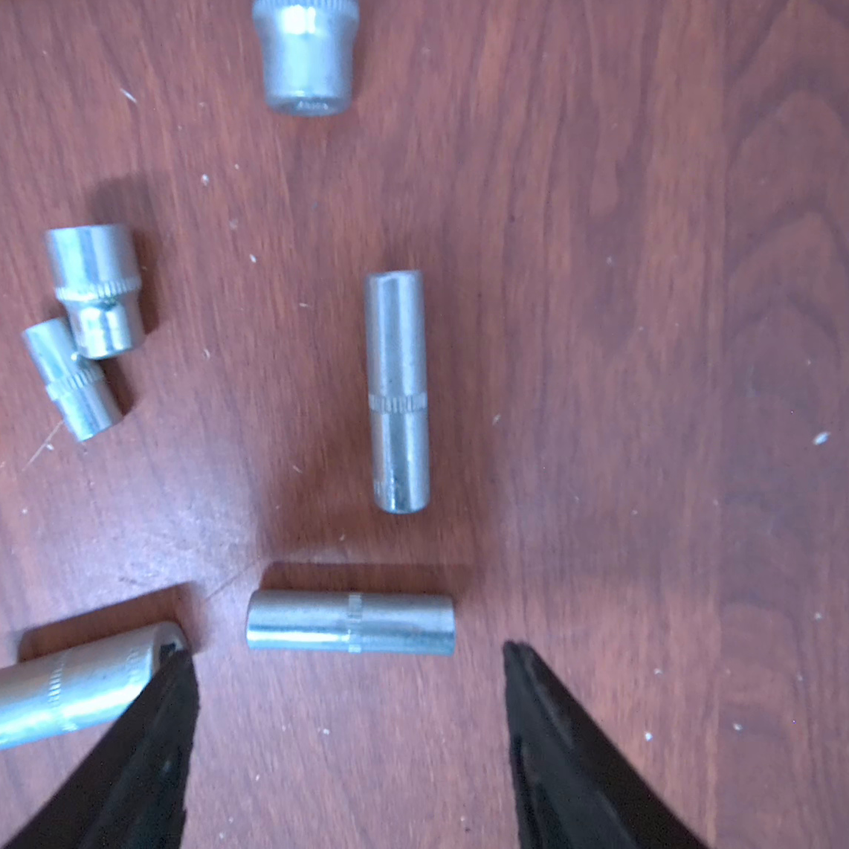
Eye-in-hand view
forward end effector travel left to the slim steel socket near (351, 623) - 1.4 cm
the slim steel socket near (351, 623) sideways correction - left 0.3 cm
